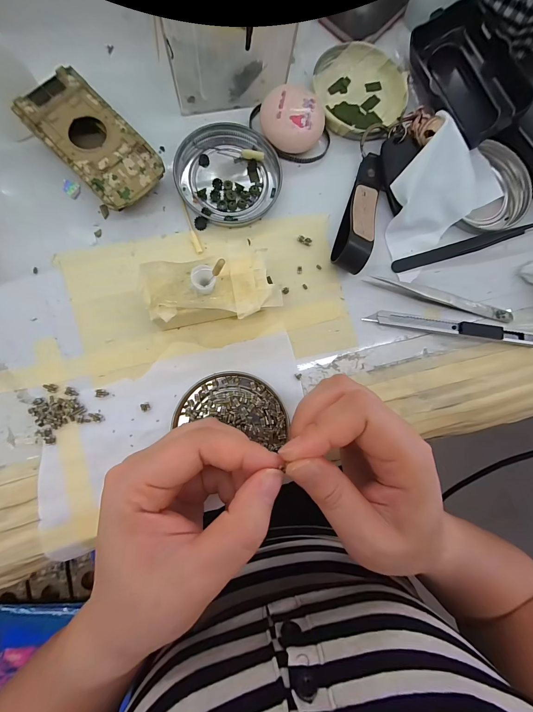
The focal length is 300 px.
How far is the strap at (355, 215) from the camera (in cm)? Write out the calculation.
Edge pixels: (379, 157), (343, 270)
True span across the view ≈ 9.1 cm
Span in pixels = √((379 − 343)² + (270 − 157)²) = 119 px
Depth = focal length × true span / span in pixels = 300 × 9.1 / 119 = 22.9 cm
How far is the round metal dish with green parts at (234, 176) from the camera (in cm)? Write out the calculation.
Edge pixels: (172, 174), (282, 174)
True span across the view ≈ 8.4 cm
Span in pixels = 282 − 172 = 110 px
Depth = focal length × true span / span in pixels = 300 × 8.4 / 110 = 22.9 cm
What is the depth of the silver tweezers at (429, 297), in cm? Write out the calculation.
Edge pixels: (367, 277), (513, 319)
True span across the view ≈ 12.0 cm
Span in pixels = √((513 − 367)² + (319 − 277)²) = 152 px
Depth = focal length × true span / span in pixels = 300 × 12.0 / 152 = 23.7 cm
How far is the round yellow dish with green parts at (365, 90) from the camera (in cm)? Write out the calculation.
Edge pixels: (357, 41), (357, 140)
True span across the view ≈ 8.3 cm
Span in pixels = 140 − 41 = 99 px
Depth = focal length × true span / span in pixels = 300 × 8.3 / 99 = 25.2 cm
